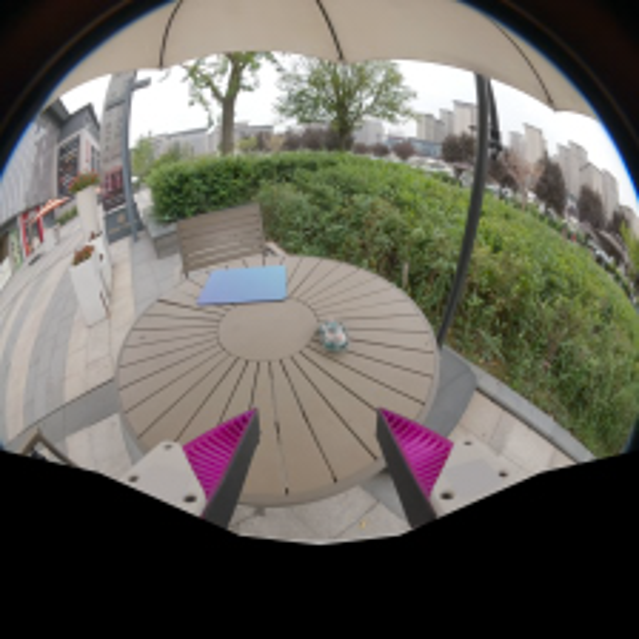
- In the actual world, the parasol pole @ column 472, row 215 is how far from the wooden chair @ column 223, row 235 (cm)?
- 118.2 centimeters
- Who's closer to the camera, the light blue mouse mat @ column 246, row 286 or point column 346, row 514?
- the light blue mouse mat @ column 246, row 286
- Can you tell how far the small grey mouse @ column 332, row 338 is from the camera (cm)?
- 52.2 centimeters
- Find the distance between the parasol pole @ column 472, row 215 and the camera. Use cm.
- 74.8 centimeters
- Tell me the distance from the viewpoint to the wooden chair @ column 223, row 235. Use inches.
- 47.9 inches
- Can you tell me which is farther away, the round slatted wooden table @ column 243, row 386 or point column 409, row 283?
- point column 409, row 283
